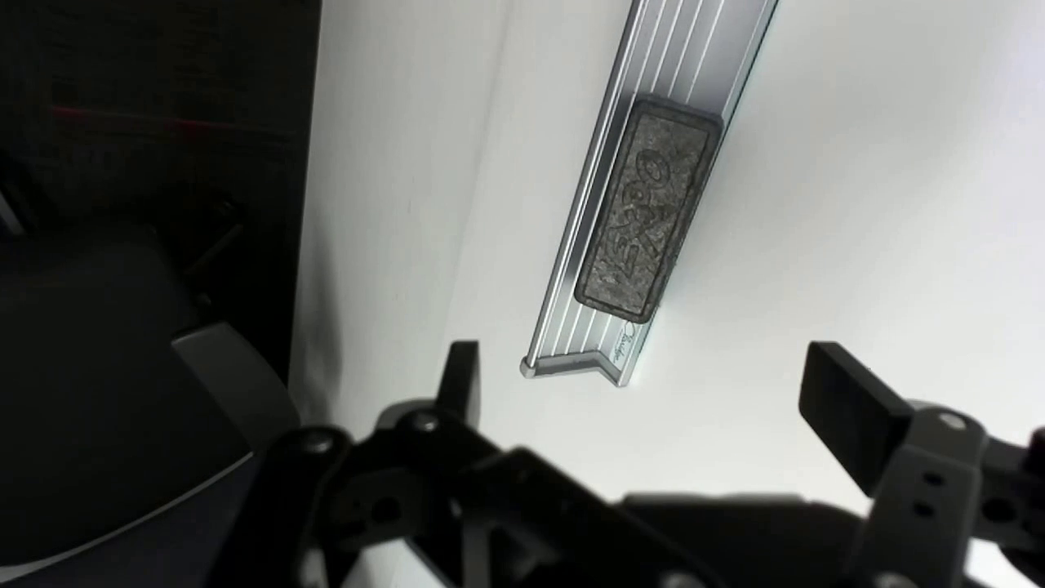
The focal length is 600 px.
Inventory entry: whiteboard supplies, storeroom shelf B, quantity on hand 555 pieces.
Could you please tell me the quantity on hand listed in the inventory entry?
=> The quantity on hand is 555 pieces.
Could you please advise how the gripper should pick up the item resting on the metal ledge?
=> Grip it gently across its narrower sides and lift it clear of the ledge's raised edges before moving it away.
Give me a length estimate for the eraser at (647, 213). Tell me briefly.
=> 0.127 m, roughly.
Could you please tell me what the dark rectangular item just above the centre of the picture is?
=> It is a whiteboard eraser with raised lettering on it.
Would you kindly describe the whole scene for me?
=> A dark grey eraser rests on a ribbed metal ledge against a large white surface. The black fingers of a gripper reach in from the bottom of the view. The left side is dark, with a black object in the lower corner.
If I drew a straight line from the eraser at (647, 213) to the tray at (571, 327), how long would it be? Answer in a sentence.
=> My estimate is 0.106 m.
